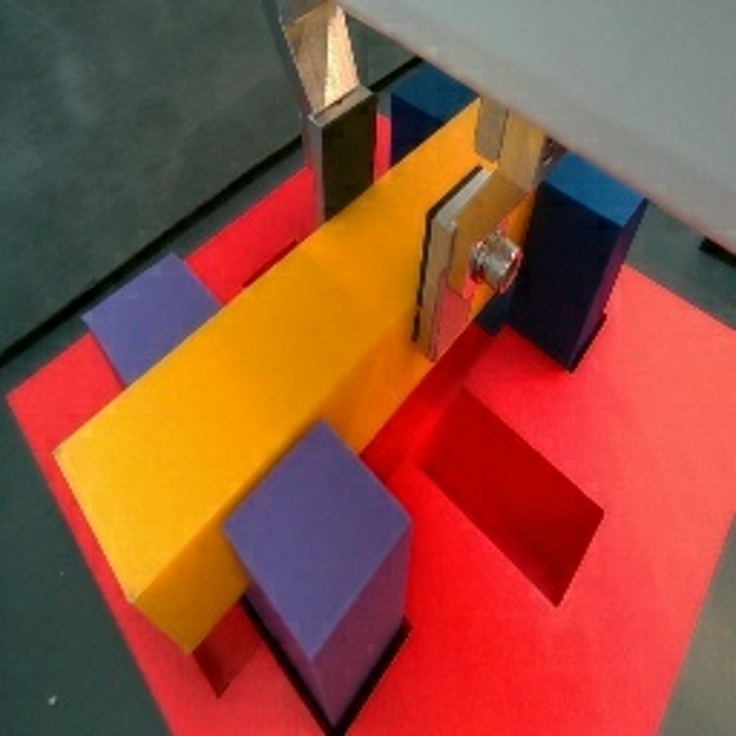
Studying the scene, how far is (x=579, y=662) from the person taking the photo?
13.2 cm

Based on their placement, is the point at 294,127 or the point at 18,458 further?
the point at 294,127

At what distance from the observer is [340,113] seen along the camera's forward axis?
5.02 inches

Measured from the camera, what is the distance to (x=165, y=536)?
0.305ft

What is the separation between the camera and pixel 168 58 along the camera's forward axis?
30.9 centimetres

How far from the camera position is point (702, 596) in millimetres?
140

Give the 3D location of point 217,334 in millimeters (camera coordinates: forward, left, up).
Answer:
(118, 37, 7)

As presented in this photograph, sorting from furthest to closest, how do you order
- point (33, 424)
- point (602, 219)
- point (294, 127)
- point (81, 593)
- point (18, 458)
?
point (294, 127) > point (18, 458) > point (81, 593) > point (33, 424) > point (602, 219)

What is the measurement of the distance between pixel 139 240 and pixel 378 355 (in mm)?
243

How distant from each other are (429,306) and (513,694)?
87mm

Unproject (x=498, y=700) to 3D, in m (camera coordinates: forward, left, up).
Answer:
(0.128, -0.040, -0.071)

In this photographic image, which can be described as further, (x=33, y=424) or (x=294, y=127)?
(x=294, y=127)

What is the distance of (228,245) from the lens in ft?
0.74

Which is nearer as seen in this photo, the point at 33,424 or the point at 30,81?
the point at 33,424

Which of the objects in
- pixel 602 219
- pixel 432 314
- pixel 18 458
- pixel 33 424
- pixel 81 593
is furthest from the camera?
pixel 18 458

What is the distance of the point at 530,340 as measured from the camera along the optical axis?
191mm

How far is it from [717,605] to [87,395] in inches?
10.69

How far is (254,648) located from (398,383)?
7.9 cm

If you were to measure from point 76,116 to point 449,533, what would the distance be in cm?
29.4

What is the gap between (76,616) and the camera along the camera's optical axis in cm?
19.4

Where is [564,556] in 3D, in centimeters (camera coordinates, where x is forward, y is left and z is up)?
(17.9, -8.2, -5.6)

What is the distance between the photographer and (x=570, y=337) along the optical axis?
0.573ft

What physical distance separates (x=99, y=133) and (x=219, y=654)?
262mm
